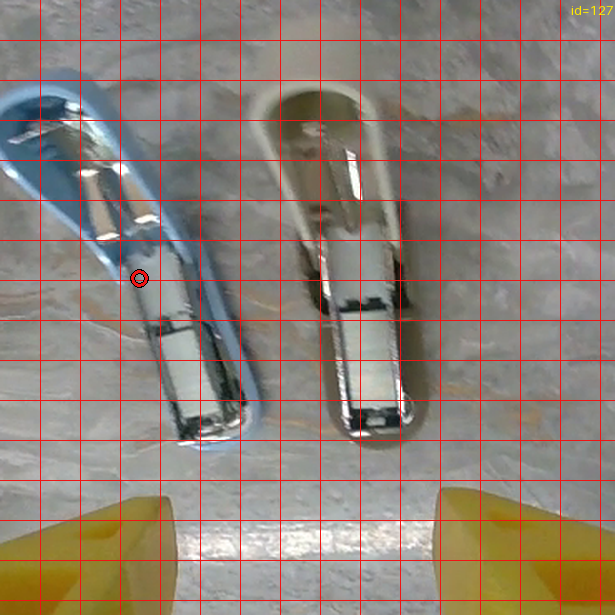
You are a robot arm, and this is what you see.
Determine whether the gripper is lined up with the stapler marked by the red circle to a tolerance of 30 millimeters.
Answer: no
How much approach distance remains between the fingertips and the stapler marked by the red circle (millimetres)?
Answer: 89
